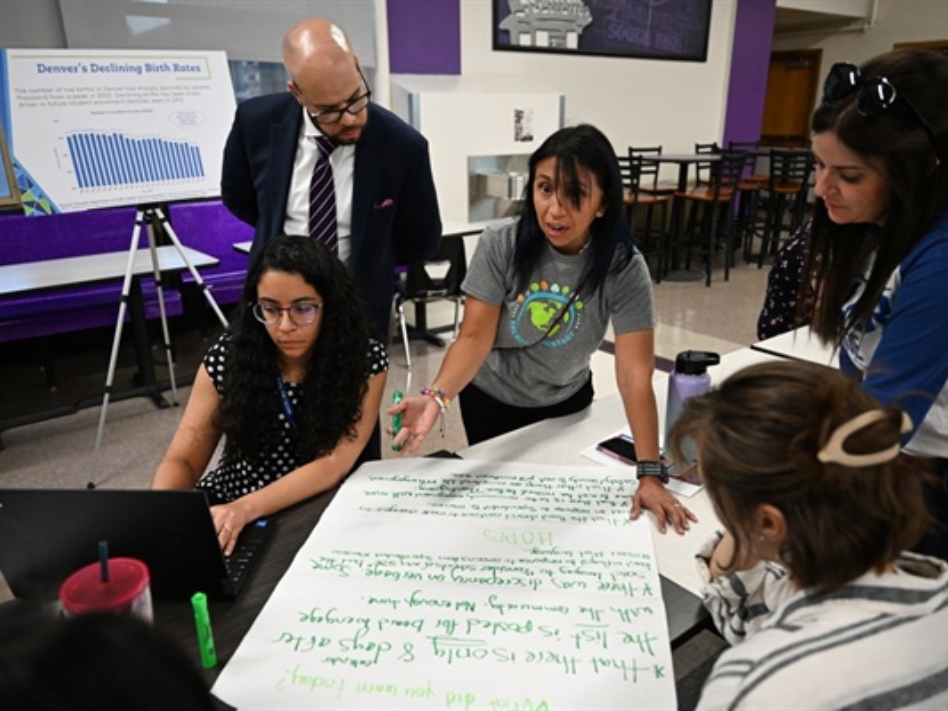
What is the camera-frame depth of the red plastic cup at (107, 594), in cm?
77.7
